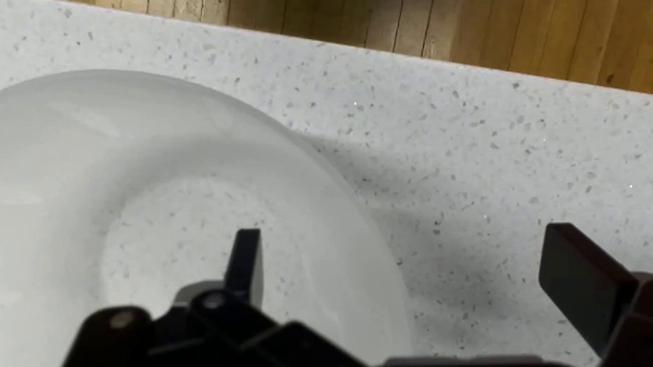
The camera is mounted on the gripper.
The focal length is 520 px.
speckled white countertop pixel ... x=521, y=151
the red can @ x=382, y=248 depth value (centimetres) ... Red can not visible.
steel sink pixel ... Can't see any steel sink.
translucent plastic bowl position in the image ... x=57, y=243
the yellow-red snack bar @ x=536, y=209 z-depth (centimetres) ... Yellow-red snack bar not found.
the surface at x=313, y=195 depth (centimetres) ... 23.9
